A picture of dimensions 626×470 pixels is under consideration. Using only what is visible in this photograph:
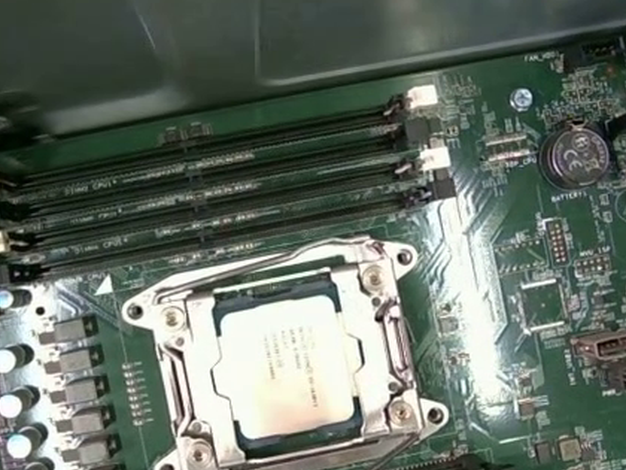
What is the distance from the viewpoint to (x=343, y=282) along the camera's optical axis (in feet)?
0.65

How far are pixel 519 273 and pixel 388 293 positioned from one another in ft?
0.16

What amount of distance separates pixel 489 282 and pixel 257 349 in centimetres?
8.5

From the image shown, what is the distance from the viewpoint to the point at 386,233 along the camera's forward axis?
207 millimetres

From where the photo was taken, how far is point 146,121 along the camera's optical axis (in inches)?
8.02

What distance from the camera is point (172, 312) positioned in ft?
0.63

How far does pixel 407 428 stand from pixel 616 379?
74 mm

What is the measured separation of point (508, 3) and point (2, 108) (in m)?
0.15

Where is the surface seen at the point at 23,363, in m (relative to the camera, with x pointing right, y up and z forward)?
(-0.098, -0.043, 0.191)

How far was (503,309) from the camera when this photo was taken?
209 millimetres

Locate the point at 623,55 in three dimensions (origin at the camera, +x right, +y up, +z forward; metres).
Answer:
(0.111, 0.064, 0.221)

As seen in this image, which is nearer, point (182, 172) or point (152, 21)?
point (152, 21)

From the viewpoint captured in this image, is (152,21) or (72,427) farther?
(72,427)

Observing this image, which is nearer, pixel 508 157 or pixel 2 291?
pixel 2 291

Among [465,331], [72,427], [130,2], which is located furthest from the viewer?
[465,331]

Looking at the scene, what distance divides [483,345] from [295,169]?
9.0 centimetres

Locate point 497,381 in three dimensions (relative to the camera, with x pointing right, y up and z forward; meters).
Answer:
(0.064, -0.051, 0.207)

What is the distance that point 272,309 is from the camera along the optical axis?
19.3 centimetres

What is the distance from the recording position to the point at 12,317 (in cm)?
19.3

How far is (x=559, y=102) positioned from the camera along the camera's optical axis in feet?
0.71

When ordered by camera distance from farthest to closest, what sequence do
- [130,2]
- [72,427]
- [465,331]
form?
1. [465,331]
2. [72,427]
3. [130,2]

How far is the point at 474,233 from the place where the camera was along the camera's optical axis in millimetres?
210

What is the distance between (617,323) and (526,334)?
0.110ft
